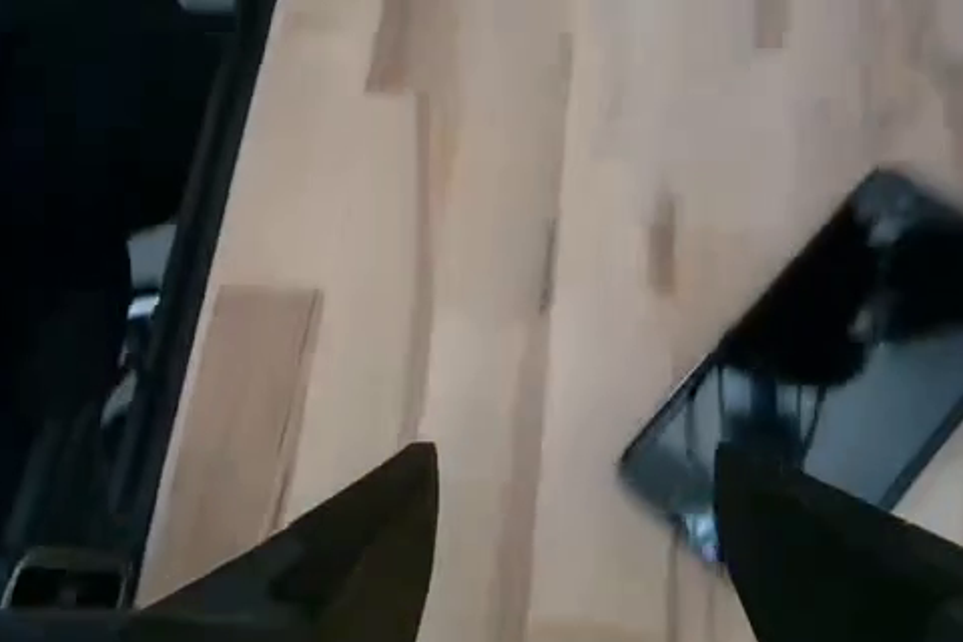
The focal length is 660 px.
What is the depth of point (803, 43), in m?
0.269
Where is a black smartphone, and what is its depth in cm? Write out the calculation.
Position in the image: (839, 382)
Edge pixels: (756, 305), (927, 459)
Apparent size = sqrt((927 - 756)**2 + (459 - 305)**2) = 230 px
Actual size ~ 7.5 cm
Depth = focal length * actual size / apparent size = 660 * 7.5 / 230 = 21.5 cm
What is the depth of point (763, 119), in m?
0.259
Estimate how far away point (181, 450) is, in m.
0.244
